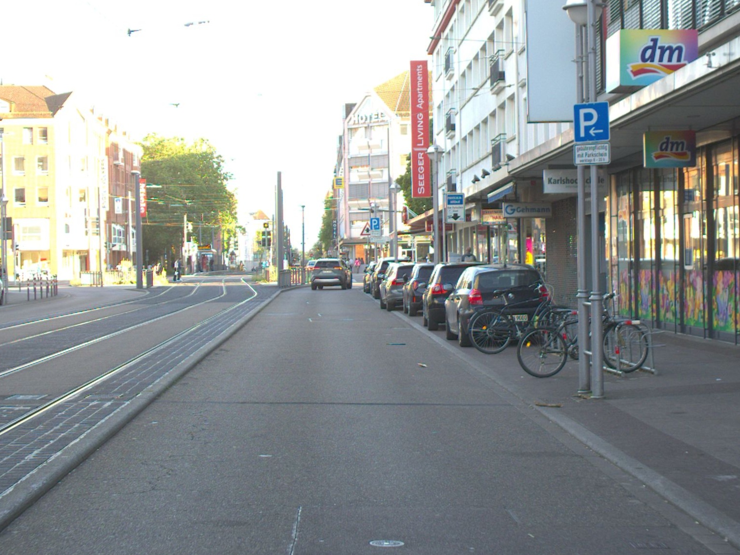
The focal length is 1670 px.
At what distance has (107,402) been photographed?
17447 millimetres

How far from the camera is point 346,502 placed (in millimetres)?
10870

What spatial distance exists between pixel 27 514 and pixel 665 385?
11600 mm

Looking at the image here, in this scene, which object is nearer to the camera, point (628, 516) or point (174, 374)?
point (628, 516)

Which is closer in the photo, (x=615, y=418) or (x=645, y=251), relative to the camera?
(x=615, y=418)

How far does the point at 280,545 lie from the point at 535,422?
7583 millimetres

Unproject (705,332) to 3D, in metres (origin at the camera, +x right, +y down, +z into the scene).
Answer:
(5.79, 0.94, 28.95)

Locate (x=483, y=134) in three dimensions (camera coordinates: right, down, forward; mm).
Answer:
(4850, -6091, 71738)

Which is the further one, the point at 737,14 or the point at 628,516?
the point at 737,14

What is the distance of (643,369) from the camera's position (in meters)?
22.3

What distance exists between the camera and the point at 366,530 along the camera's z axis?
9906 millimetres

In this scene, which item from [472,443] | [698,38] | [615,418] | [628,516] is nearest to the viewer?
[628,516]

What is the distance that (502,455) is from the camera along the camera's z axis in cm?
1372

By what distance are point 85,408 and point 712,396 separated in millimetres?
6689

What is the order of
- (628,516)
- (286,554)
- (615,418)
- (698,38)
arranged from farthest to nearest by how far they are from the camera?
(698,38)
(615,418)
(628,516)
(286,554)

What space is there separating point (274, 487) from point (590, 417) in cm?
570

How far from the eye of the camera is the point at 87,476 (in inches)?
467

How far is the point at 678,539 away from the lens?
962 centimetres

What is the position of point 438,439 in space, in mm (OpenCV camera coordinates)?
(611, 1428, 14917)

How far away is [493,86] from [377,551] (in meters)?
60.6

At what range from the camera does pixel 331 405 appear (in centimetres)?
1805

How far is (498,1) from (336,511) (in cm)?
5685

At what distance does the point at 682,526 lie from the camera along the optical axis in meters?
10.2
